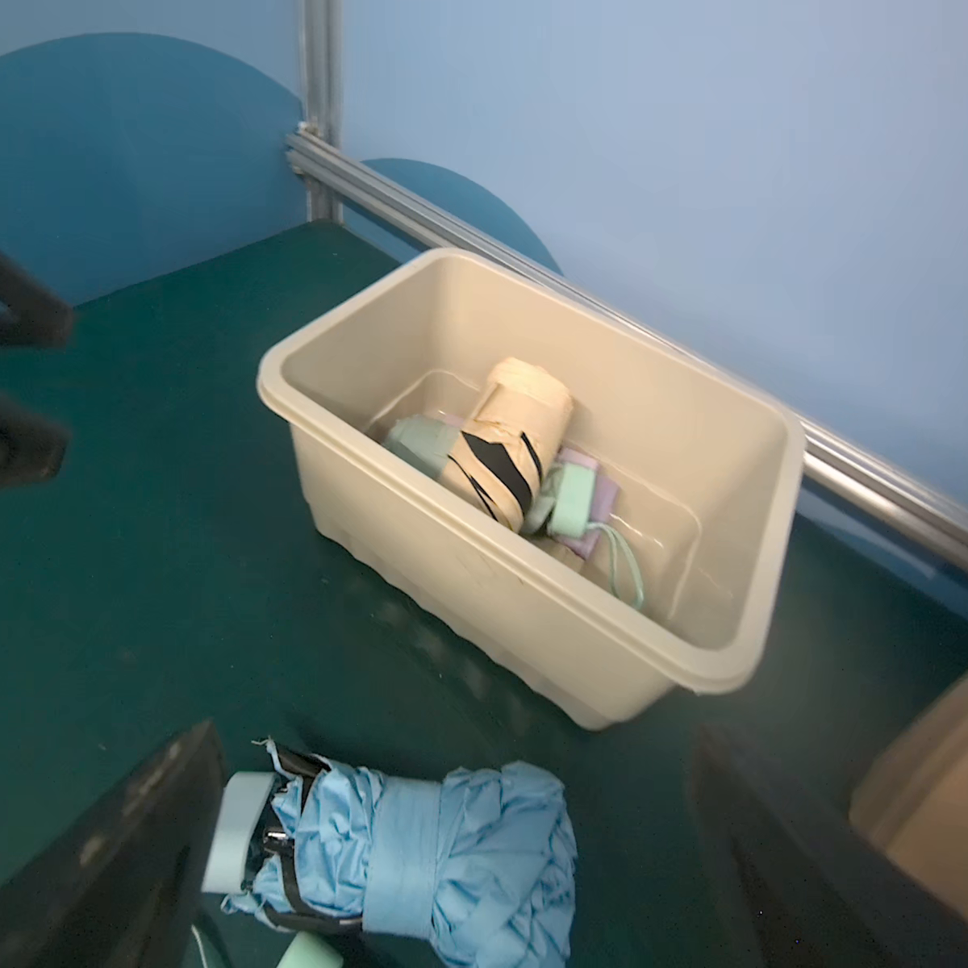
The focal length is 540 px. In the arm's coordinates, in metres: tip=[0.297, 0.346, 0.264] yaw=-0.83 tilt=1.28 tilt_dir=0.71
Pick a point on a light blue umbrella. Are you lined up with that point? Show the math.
Light blue umbrella: at (426, 846)
Where the gripper would land if it went straight down: below the picture
Offset right in the picture ≈ 0.015 m
Offset up in the picture ≈ 0.035 m
Picture right, in the arm's axes = (cos(yaw), sin(yaw)) = (cos(-0.83), sin(-0.83)) = (0.675, -0.738)
Picture up, in the arm's axes = (-sin(yaw), cos(yaw)) = (0.738, 0.675)
Move = offset right × picture right + offset up × picture up = 0.015 × (0.675, -0.738) + 0.035 × (0.738, 0.675) = (0.036, 0.013) m
Target = tip + move = (0.297, 0.346) + (0.036, 0.013) = (0.333, 0.359) m
Distance to move = √(0.036² + 0.013²) = 0.038 m
Lined up (within 0.02 m)? 0.038 ≥ 0.02, so no
